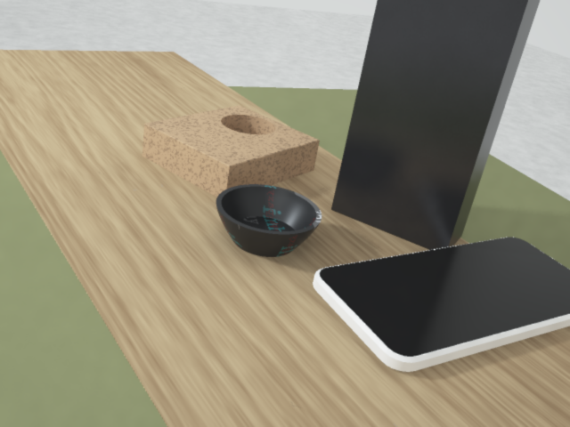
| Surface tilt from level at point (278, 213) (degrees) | 58 |
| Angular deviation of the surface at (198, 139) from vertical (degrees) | 90 |
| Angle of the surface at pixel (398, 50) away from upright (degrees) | 0 |
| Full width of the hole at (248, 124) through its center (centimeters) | 4.0 |
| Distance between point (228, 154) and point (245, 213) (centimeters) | 5.0 |
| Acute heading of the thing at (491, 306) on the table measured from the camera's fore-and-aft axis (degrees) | 56 |
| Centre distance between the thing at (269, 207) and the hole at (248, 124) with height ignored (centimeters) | 12.3 |
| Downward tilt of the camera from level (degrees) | 27 |
